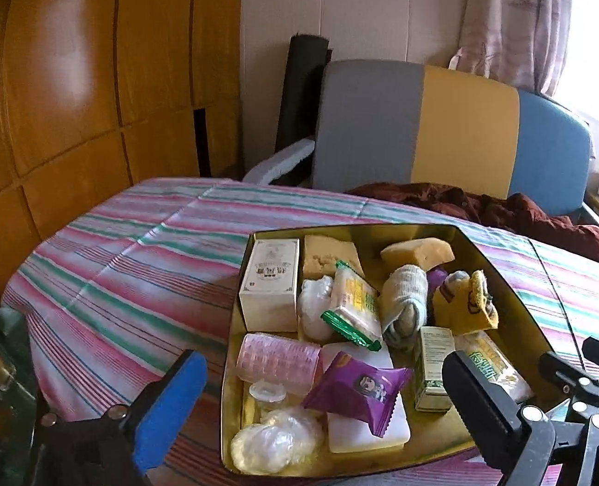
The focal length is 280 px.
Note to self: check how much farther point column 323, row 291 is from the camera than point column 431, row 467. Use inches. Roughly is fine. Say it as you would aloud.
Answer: five inches
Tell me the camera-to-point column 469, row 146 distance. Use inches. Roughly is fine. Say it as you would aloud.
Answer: thirty-three inches
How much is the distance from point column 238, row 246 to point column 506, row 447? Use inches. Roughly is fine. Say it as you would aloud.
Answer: sixteen inches
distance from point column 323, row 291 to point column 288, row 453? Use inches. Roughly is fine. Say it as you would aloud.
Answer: six inches
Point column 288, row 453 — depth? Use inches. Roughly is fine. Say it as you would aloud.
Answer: five inches
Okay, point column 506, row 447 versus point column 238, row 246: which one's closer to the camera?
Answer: point column 506, row 447
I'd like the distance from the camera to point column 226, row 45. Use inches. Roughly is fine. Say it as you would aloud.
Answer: forty-three inches
